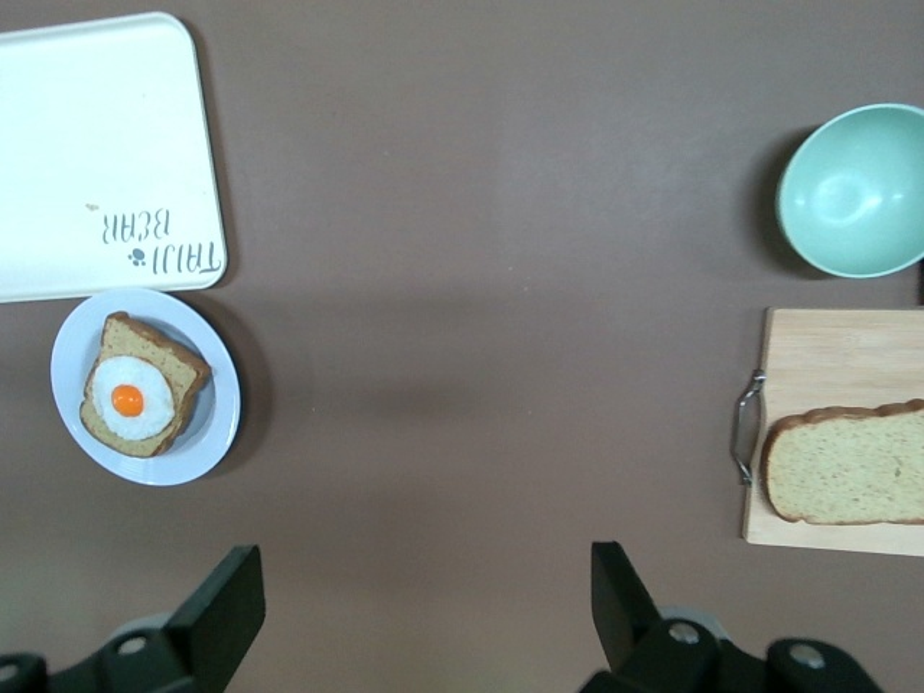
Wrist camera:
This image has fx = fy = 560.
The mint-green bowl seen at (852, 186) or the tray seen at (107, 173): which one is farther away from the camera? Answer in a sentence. The tray is the more distant one.
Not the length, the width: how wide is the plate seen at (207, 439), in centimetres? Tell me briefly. Best guess: 21.8 cm.
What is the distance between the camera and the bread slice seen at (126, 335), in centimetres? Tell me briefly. Somewhere near 56.7 cm.
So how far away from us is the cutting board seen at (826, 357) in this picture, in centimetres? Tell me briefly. 50.8 cm or so.
